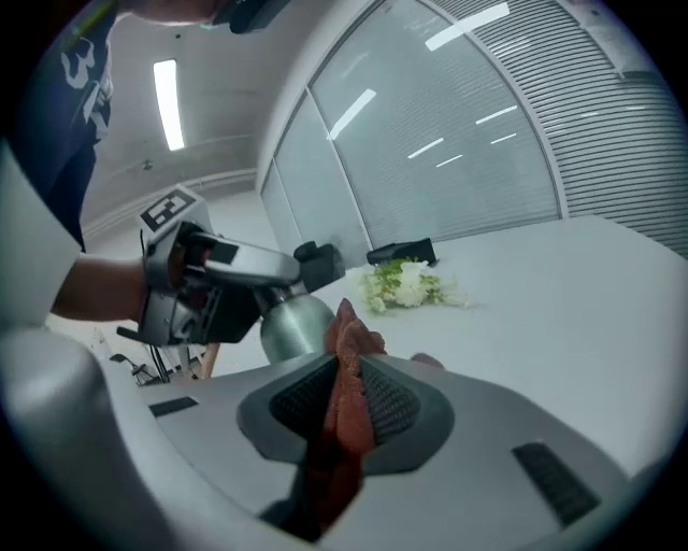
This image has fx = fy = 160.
depth separation the spot at <411, 183> to the spot at <246, 161> ... 1700 millimeters
camera range to the spot at <266, 191> ... 2442 millimeters
estimated 3D distance, the spot at <240, 274> to the spot at <312, 226> ... 1735 millimeters
